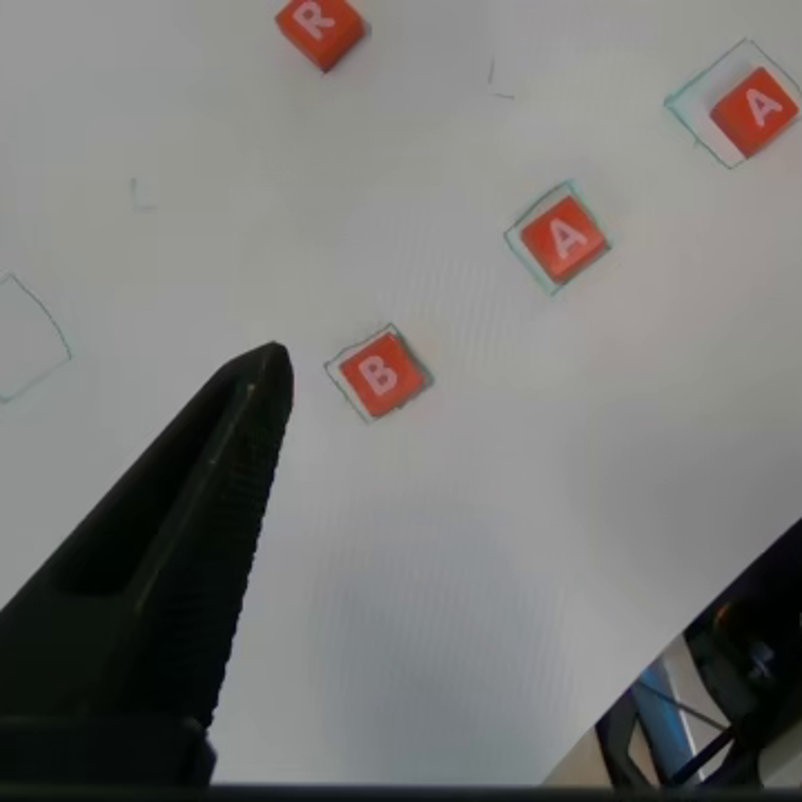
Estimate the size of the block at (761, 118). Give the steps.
Real size ≈ 3.0 cm
Opposite edges: (736, 89), (775, 135)
Apparent size = sqrt((775 - 736)^2 + (135 - 89)^2) = 60 px
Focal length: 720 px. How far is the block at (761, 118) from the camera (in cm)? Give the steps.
Depth = focal length * real size / apparent size = 720 * 3.0 / 60 = 36.0 cm
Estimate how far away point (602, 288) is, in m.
0.361
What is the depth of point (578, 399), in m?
0.358
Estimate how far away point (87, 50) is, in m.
0.352
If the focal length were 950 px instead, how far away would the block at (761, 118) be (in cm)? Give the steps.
Depth = focal length * real size / apparent size = 950 * 3.0 / 60 = 47.5 cm
